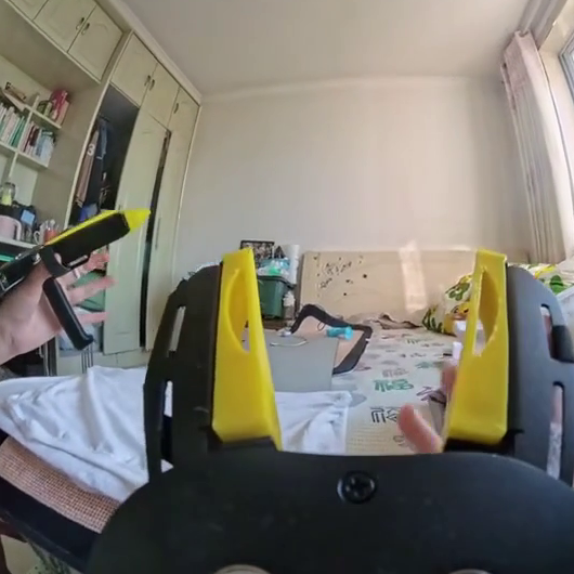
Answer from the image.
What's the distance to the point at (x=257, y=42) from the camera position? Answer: 2.67m
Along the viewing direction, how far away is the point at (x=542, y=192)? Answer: 1.83m
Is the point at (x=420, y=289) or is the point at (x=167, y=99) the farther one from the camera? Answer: the point at (x=167, y=99)
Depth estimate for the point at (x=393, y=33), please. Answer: 2.28m
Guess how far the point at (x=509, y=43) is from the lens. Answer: 1.94m
